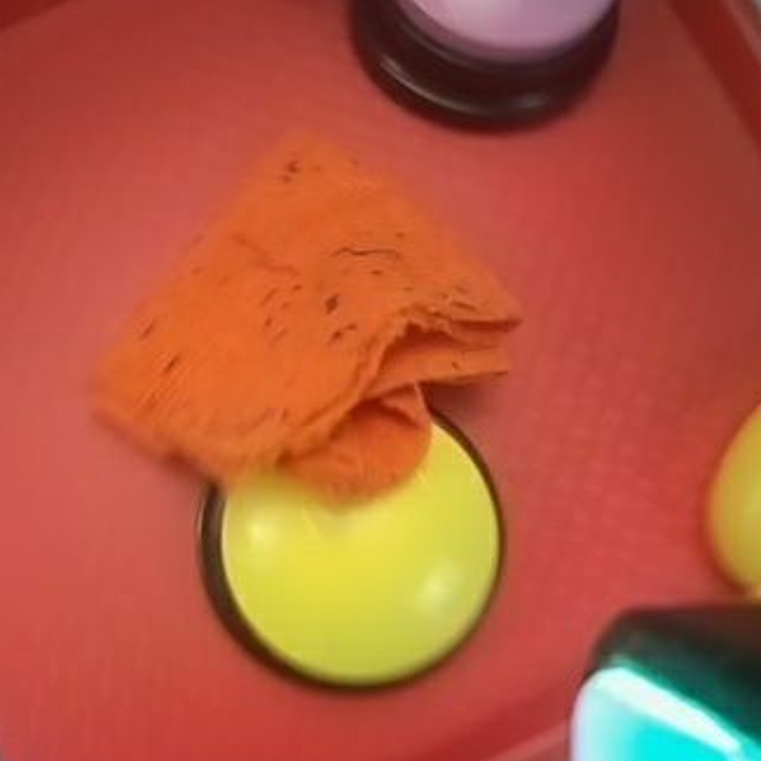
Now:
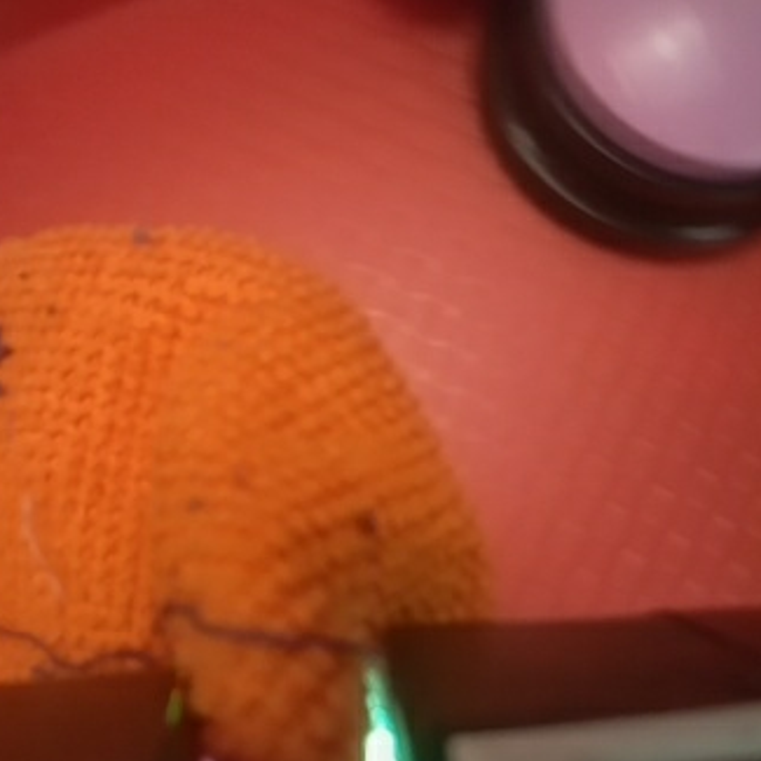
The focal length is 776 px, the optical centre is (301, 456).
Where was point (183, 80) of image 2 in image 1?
[137, 41]
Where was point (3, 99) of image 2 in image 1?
[5, 65]
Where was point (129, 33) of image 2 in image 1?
[95, 12]
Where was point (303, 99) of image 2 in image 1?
[226, 47]
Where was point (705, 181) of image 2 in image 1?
[510, 63]
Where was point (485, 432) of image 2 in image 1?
hidden
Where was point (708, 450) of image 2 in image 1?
[548, 265]
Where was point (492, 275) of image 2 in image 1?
[376, 156]
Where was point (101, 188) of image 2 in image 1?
[83, 120]
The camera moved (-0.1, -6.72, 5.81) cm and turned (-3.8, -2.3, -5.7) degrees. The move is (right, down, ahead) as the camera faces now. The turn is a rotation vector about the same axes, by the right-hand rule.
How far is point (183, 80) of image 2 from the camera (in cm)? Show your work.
In image 1: (137, 41)
Lens distortion: too large to triangulate
Depth ≈ 18.5 cm
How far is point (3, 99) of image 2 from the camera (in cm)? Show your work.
In image 1: (5, 65)
Lens distortion: too large to triangulate
Depth ≈ 18.6 cm
